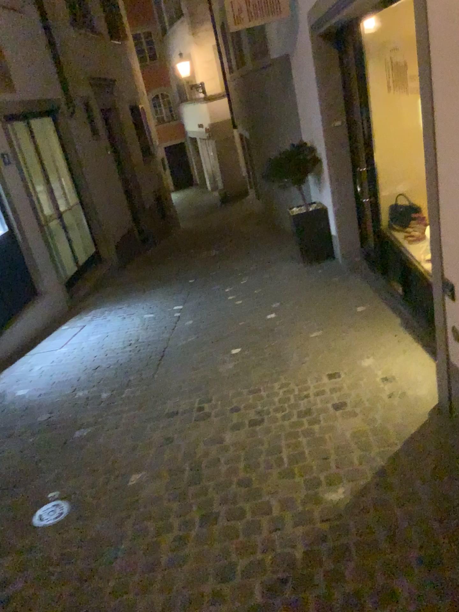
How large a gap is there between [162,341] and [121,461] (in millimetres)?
1979

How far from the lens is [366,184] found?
15.8ft

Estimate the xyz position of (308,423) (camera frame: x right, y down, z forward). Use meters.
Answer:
(0.45, 0.69, 2.83)

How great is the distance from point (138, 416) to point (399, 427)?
1684mm

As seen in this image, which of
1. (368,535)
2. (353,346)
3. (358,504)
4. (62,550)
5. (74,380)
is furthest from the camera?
(74,380)

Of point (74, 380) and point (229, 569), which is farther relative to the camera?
point (74, 380)

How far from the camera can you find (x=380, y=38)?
423cm

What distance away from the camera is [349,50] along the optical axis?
4.39 meters

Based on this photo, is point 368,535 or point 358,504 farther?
point 358,504

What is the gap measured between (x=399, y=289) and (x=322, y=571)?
8.75ft

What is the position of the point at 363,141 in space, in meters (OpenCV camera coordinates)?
(1.23, -1.44, 4.64)

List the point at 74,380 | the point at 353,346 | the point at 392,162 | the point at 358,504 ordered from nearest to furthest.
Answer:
the point at 358,504, the point at 353,346, the point at 74,380, the point at 392,162

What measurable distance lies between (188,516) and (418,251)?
260cm

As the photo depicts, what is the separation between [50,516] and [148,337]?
8.49ft

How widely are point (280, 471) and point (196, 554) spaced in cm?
59

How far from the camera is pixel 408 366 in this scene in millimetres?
3246

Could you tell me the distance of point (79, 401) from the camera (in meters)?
3.81

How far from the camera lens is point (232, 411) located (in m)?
3.18

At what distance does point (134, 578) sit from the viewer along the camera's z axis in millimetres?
2023

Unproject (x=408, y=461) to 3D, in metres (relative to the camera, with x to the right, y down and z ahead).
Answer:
(0.82, 0.73, 2.30)

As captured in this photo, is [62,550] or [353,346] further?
[353,346]

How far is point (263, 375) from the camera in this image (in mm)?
3592

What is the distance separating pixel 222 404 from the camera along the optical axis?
10.8ft
